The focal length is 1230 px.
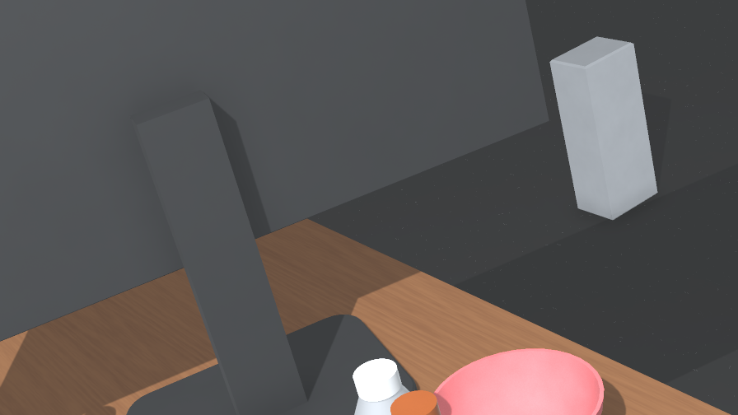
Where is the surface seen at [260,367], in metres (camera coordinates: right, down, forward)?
(-0.085, 0.126, 0.971)

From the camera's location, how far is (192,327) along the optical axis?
3.860 feet

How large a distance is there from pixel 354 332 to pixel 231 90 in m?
0.27

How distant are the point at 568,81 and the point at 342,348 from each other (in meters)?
1.48

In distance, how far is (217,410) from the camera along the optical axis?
101.8cm

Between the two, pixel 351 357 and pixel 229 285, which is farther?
pixel 351 357

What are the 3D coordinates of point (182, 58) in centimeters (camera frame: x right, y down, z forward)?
(-13.5, -10.8, 89.3)

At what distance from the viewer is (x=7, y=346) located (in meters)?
1.24

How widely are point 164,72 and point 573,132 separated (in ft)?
5.55

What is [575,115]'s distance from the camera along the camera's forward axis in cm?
245.6

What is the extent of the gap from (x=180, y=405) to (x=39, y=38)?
0.35 metres

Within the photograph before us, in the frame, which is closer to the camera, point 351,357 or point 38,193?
point 38,193

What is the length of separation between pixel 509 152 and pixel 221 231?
2.06 m

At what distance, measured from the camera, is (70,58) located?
0.86 metres

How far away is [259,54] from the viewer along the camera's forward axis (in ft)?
3.00

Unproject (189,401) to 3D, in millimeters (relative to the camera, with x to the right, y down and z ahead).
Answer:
(-151, 164, 1041)

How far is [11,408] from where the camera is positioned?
44.24 inches

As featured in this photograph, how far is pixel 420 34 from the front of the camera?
95.6cm

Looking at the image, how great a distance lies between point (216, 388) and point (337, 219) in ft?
5.88

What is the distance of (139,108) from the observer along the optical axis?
89.4cm
